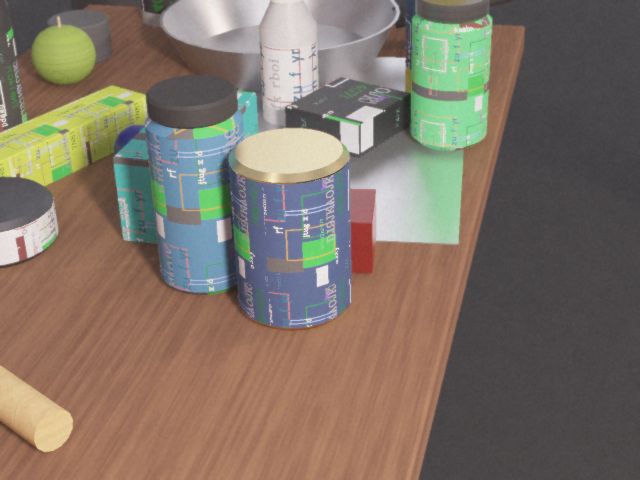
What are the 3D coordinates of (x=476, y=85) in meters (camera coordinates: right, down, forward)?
(0.126, -0.125, 0.910)

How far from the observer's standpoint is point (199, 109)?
684 millimetres

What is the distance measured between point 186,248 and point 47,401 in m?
0.154

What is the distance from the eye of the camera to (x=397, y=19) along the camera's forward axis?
110.1 centimetres

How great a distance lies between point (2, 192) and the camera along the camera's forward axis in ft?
2.675

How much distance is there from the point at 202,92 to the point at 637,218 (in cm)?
199.0

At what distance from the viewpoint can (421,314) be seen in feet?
2.375

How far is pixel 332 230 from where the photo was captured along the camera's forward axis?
0.683 m

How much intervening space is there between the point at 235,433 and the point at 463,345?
1.525 meters

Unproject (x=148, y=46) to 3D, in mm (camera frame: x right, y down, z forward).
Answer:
(-181, -204, 1190)

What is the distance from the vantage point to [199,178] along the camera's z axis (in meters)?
0.703

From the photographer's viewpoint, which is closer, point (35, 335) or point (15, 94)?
point (35, 335)

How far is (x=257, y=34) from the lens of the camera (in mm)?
1199

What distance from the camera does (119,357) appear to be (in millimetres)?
691

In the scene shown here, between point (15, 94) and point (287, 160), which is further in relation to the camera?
point (15, 94)

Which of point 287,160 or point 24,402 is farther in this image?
point 287,160

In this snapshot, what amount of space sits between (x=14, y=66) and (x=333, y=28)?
1.329 ft
